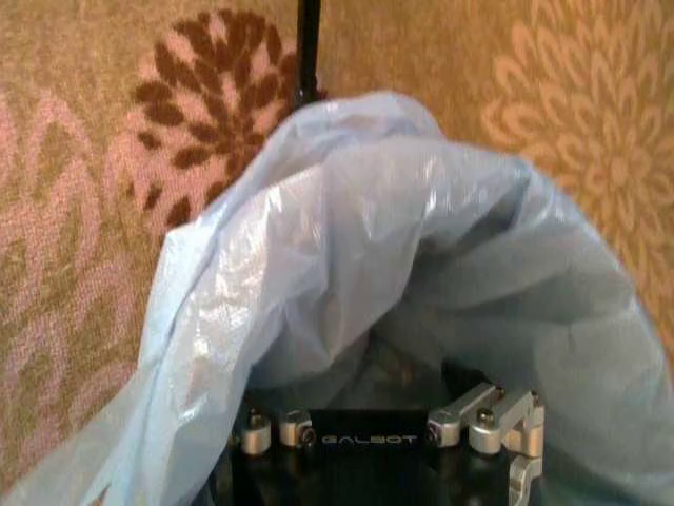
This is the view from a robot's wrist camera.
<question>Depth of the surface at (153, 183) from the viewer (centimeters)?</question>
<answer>32.7 cm</answer>
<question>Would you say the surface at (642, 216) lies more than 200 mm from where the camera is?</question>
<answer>yes</answer>
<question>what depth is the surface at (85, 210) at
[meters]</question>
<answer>0.311 m</answer>
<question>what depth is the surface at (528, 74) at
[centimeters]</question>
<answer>45.2 cm</answer>
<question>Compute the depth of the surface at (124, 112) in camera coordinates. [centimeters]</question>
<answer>32.2 cm</answer>
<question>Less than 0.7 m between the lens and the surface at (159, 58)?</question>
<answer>yes</answer>
